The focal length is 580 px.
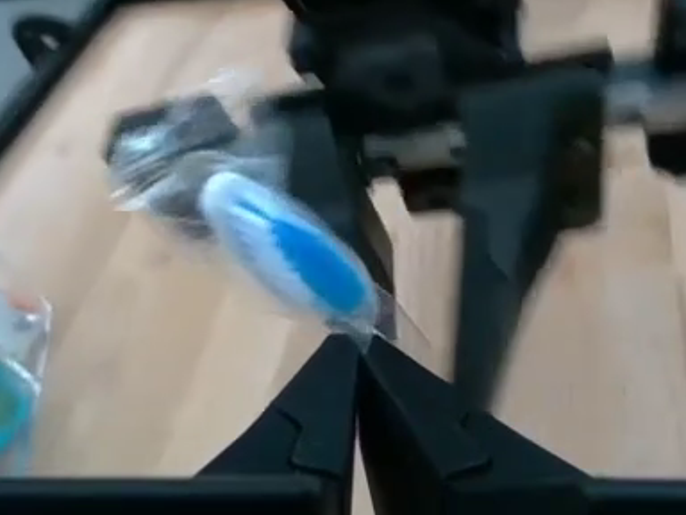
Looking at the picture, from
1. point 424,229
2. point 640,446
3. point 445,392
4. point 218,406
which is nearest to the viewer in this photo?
point 445,392

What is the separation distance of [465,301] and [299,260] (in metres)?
0.039

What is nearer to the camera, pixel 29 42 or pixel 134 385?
pixel 134 385

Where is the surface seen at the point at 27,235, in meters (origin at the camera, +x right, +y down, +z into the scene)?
(-0.228, -0.016, 0.400)

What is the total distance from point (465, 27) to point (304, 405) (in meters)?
0.117

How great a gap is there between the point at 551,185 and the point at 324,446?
3.72 inches

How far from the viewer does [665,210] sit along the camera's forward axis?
0.316 meters

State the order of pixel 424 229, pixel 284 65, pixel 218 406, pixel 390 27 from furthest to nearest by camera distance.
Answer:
pixel 284 65 → pixel 424 229 → pixel 218 406 → pixel 390 27

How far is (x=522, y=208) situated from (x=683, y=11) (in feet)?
0.208

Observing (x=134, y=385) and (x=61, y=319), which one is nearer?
(x=134, y=385)

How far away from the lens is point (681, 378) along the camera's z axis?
0.861 feet

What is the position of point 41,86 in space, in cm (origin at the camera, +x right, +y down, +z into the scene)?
(-27.4, -15.5, 50.2)

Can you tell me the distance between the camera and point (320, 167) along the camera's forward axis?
0.471 ft

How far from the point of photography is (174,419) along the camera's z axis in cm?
29.2

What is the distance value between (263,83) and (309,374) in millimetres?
404

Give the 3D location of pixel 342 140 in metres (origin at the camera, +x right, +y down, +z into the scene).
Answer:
(-0.001, -0.032, 0.160)

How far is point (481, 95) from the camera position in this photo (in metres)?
0.135

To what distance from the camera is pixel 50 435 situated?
298mm

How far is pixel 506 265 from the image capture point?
0.121 metres

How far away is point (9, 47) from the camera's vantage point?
2.413 meters

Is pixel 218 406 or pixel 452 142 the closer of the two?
pixel 452 142

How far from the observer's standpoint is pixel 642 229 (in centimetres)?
31.1
